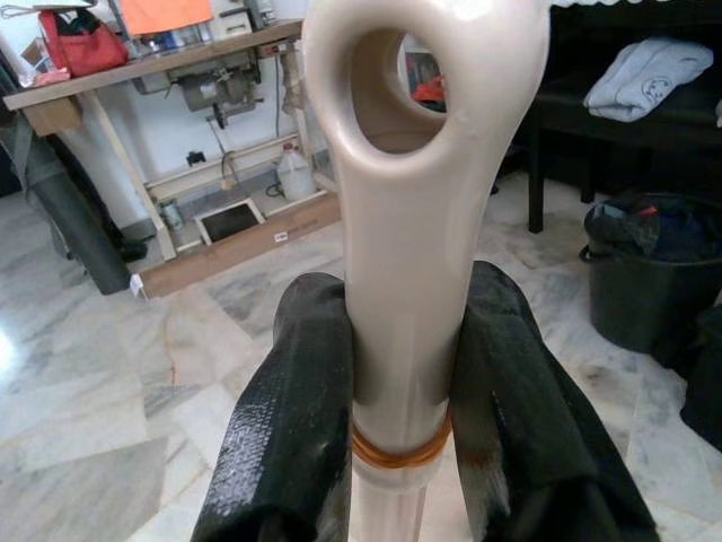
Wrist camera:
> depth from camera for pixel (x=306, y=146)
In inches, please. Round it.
82 inches
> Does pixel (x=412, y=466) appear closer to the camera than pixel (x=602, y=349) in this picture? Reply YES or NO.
YES
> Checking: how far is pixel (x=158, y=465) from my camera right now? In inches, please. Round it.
41 inches
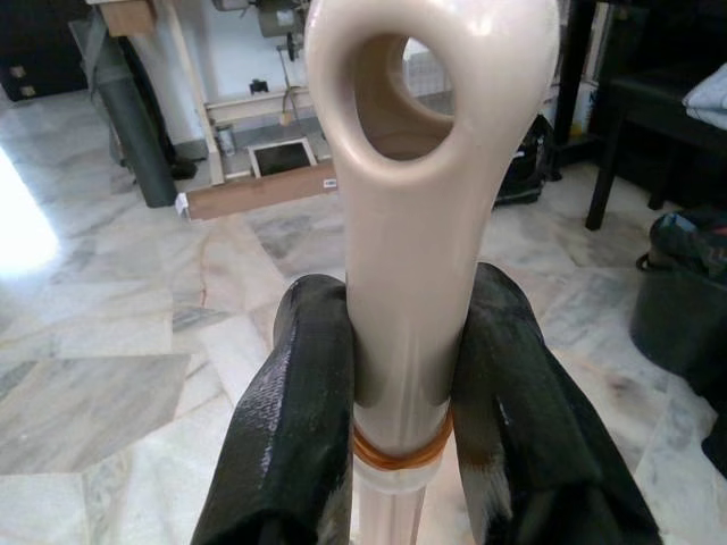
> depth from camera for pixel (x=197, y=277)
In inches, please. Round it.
55 inches
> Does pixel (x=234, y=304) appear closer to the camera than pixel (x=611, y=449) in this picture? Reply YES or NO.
NO
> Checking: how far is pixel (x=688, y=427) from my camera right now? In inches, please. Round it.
36 inches
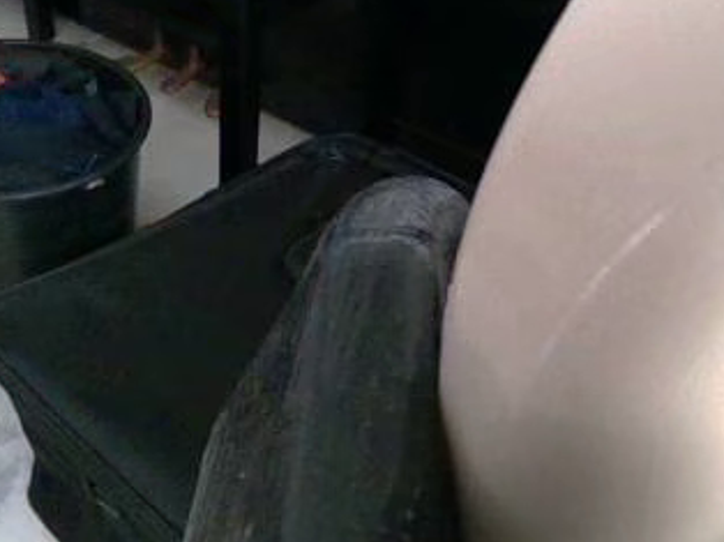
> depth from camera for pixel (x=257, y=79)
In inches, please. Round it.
39 inches
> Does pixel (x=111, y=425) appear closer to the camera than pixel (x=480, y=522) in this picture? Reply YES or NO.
NO
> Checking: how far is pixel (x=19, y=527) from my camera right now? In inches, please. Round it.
37 inches
